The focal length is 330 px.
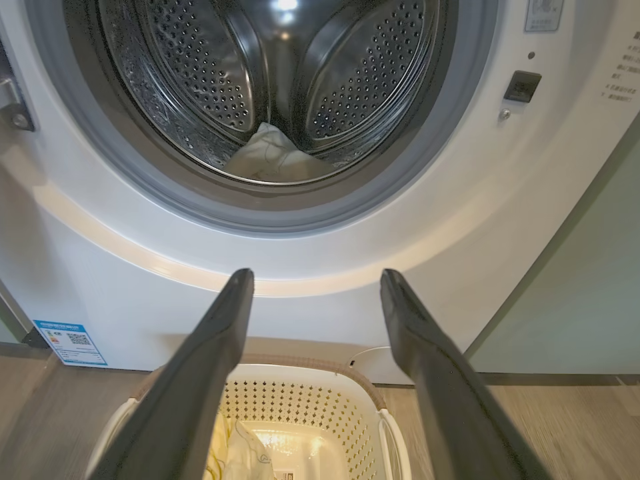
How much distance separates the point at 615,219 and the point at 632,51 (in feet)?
0.542

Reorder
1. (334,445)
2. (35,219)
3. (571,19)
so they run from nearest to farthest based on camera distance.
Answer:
1. (571,19)
2. (35,219)
3. (334,445)

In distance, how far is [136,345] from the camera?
0.448 metres

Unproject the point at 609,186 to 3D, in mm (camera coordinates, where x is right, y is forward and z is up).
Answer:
(262, 283, 48)

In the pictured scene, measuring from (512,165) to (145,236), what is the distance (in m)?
0.360

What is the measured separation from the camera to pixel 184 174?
32.4cm

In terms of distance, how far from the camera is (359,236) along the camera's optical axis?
1.126 ft

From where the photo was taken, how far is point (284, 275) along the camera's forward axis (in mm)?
377

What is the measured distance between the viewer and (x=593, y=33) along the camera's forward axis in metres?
0.207

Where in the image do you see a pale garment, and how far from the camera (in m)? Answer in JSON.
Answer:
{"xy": [269, 161], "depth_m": 0.461}

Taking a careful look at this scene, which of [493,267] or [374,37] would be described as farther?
[374,37]

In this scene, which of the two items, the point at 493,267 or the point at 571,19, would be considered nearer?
the point at 571,19

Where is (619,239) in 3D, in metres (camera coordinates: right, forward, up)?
(0.312, 0.326, 0.000)

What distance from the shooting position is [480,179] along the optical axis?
0.295 meters

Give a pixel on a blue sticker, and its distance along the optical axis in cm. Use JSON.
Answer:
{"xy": [69, 344], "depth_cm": 45.3}

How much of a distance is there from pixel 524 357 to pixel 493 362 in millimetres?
45

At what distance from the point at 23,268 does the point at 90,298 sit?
7.5cm

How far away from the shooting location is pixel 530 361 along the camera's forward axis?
1.594 feet

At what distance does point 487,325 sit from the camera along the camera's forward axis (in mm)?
424
